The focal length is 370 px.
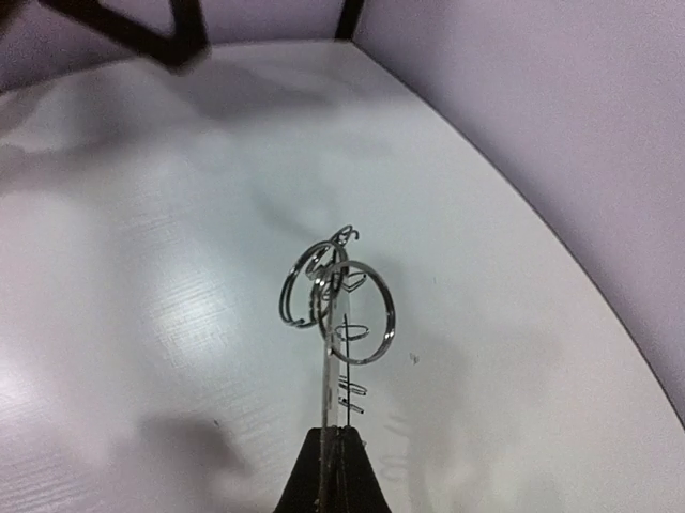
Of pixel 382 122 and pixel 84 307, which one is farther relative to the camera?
pixel 382 122

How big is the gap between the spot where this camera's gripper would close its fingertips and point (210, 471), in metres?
0.184

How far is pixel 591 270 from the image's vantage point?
45.8cm

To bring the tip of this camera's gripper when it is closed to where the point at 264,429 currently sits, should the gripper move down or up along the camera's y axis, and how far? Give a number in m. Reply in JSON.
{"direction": "down", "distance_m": 0.077}

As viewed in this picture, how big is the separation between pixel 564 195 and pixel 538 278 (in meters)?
0.147

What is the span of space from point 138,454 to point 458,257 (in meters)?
0.385

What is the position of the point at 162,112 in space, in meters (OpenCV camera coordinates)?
(-0.245, -0.208, 0.459)

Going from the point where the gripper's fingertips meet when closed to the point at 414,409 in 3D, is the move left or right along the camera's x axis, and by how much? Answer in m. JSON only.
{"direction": "right", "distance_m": 0.069}

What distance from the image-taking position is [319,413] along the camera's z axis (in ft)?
0.887

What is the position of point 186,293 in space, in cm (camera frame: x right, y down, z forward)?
(-12.9, 3.2, 30.5)

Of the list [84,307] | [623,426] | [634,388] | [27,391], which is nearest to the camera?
[27,391]

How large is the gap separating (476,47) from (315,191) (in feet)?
1.289

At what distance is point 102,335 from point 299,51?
2.256 ft

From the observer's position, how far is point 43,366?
0.740ft

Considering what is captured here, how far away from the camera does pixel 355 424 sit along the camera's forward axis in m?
0.269

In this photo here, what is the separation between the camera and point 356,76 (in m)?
0.676

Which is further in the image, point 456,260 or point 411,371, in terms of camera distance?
point 456,260

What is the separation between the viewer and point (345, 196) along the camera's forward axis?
43.6 cm

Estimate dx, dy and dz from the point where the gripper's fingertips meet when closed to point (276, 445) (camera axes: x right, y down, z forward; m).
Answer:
(-0.042, 0.088, 0.152)

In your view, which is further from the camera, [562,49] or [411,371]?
[562,49]

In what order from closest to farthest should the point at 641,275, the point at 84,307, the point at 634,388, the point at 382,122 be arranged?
the point at 84,307 < the point at 634,388 < the point at 641,275 < the point at 382,122

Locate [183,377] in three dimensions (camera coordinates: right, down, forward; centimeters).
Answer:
(-11.6, 9.4, 25.9)

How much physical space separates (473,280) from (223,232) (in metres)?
0.282

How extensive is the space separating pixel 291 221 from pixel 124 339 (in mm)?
207

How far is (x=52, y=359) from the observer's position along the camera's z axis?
231 mm

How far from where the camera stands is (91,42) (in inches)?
17.54

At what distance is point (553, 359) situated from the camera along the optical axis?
35.6cm
